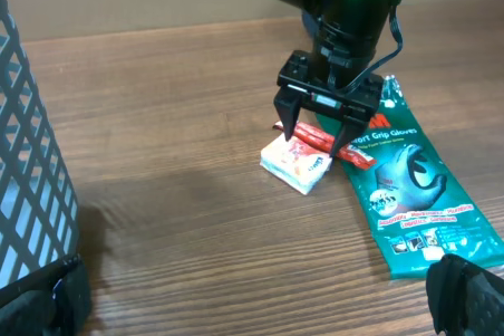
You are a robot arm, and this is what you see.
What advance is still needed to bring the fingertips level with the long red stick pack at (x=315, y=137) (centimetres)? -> Approximately 35.9 centimetres.
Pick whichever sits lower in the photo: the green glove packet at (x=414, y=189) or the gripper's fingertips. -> The gripper's fingertips are lower in the photo.
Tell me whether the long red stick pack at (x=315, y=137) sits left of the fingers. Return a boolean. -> false
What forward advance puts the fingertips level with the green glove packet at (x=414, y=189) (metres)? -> 0.286 metres along the approach axis.
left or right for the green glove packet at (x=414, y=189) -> Easy: right.
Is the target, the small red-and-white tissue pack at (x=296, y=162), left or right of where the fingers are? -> Right, that's it.
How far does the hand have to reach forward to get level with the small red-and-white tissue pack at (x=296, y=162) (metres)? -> Looks like 0.311 metres.
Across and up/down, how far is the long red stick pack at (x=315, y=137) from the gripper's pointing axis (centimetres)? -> You'd move 6.5 centimetres right and 12.7 centimetres down.
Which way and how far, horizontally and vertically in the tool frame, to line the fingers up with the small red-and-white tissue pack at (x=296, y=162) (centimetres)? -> Move 3.7 centimetres right and 13.8 centimetres down.
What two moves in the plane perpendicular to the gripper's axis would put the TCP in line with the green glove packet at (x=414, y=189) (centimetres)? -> The gripper should go 17.5 centimetres right and 16.0 centimetres down.
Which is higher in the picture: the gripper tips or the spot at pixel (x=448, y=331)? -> In the picture, the gripper tips appear higher than the spot at pixel (x=448, y=331).
